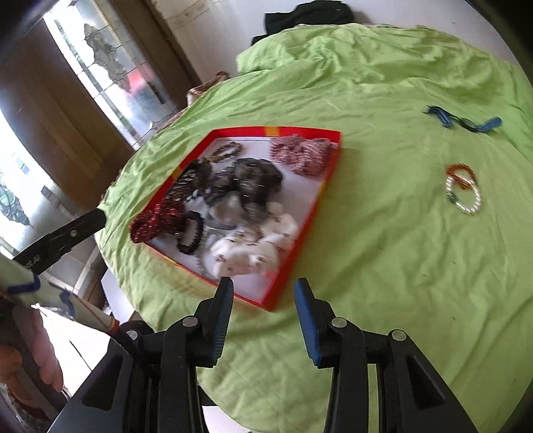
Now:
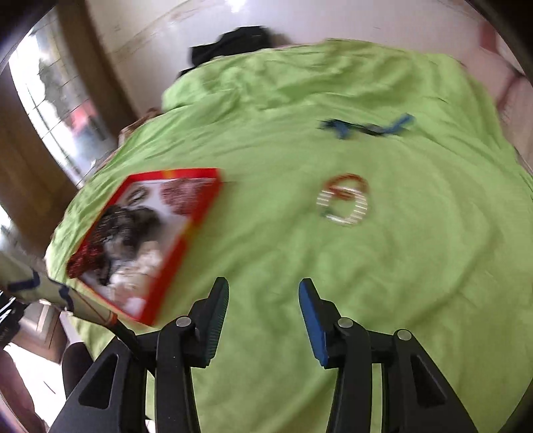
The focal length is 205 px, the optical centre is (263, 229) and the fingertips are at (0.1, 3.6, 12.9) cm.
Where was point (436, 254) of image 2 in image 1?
[529, 255]
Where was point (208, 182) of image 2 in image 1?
[332, 143]
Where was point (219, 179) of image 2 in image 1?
[340, 143]
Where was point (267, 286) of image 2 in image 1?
[417, 267]
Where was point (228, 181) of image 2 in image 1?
[349, 148]
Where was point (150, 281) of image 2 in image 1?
[279, 254]
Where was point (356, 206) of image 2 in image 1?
[473, 197]
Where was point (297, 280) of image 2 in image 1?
[439, 263]
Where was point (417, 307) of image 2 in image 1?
[517, 302]
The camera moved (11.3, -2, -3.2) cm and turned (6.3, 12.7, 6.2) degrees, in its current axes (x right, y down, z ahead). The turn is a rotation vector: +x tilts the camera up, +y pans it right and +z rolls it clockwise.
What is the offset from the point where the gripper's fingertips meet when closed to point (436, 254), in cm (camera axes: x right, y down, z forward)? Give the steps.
Match in image 1: (529, 255)
Lens distortion: too large to triangulate
Depth by eye ~ 18.2 cm
Right of the camera ~ 21.3 cm
Down from the camera ~ 3.1 cm
Offset = (right, down, depth) - fingertips = (21.3, 3.1, 18.2) - (0.1, 3.6, 12.9) = (21.2, -0.5, 5.3) cm
Between the fingers? no
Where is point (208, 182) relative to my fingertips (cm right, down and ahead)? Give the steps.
Match in image 1: (332, 143)
Lens distortion: too large to triangulate
Depth by eye ~ 30.8 cm
Right of the camera ~ -8.6 cm
Down from the camera ~ -7.4 cm
Offset = (right, down, depth) - fingertips = (-8.6, -7.4, 30.8) - (0.1, 3.6, 12.9) = (-8.7, -11.0, 17.9) cm
Between the fingers? no
